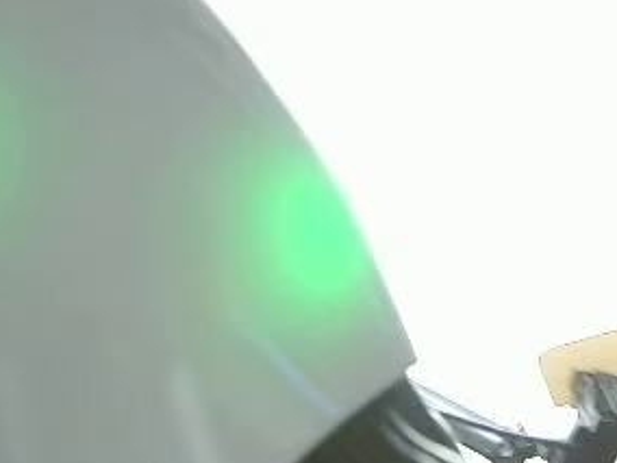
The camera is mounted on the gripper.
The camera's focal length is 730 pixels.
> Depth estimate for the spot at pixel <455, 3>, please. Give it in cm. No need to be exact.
37 cm
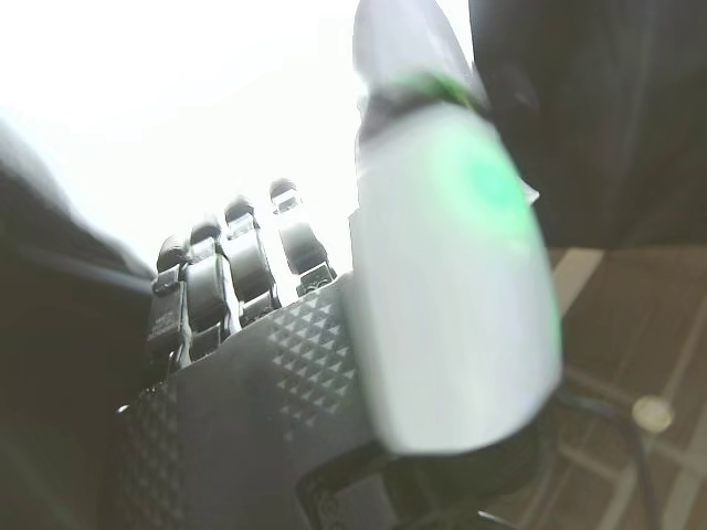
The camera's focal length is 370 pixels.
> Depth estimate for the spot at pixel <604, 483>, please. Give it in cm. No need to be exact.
175 cm
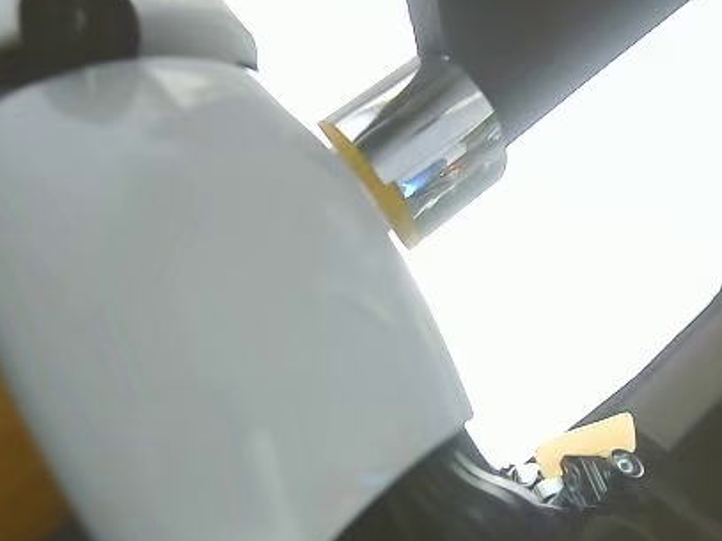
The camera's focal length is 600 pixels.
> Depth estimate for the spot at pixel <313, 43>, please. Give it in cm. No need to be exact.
27 cm
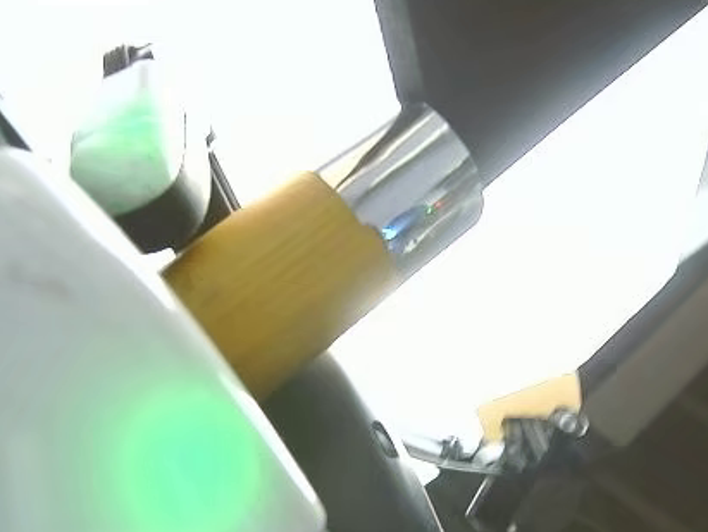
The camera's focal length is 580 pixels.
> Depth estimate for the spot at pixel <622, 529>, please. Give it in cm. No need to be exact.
190 cm
